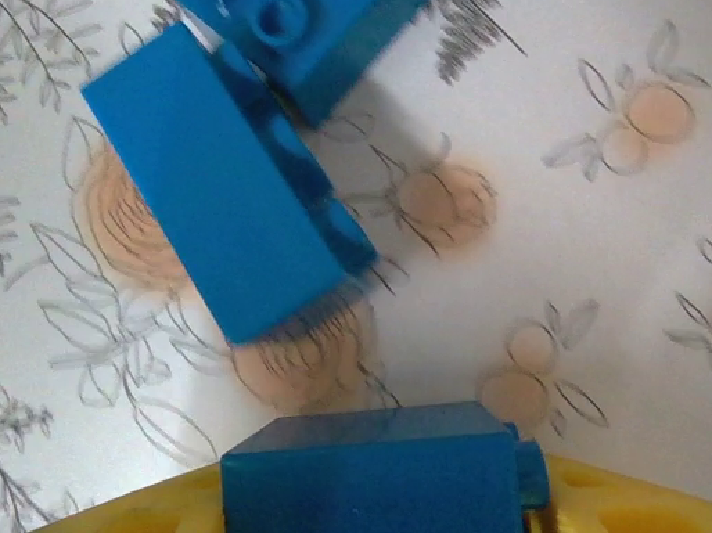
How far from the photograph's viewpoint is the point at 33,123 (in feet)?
0.405

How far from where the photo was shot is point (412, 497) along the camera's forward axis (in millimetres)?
69

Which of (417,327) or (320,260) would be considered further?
(417,327)

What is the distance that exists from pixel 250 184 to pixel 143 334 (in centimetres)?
5.1

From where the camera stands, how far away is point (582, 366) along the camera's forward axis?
97 millimetres

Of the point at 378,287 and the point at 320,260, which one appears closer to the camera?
the point at 320,260

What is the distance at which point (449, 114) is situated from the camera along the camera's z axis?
10.7 centimetres

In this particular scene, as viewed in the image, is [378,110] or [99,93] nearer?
[99,93]

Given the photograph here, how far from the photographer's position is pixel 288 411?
4.17 inches

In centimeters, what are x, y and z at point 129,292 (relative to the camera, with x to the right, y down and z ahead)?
(-4.7, 0.6, 11.5)

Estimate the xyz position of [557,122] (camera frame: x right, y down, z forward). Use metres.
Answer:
(0.039, -0.028, 0.104)

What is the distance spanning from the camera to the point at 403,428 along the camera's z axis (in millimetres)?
80

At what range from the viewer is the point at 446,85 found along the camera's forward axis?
10.8 cm

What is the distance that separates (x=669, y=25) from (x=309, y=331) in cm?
9.3

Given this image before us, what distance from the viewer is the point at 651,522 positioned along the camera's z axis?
6.8 centimetres

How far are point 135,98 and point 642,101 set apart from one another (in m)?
0.091

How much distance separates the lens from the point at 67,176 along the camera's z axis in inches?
4.74

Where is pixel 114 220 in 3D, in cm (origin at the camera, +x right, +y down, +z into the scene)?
(-5.1, -1.0, 11.7)

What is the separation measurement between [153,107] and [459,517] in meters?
0.073

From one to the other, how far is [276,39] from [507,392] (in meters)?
0.074

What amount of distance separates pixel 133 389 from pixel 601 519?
0.089 m
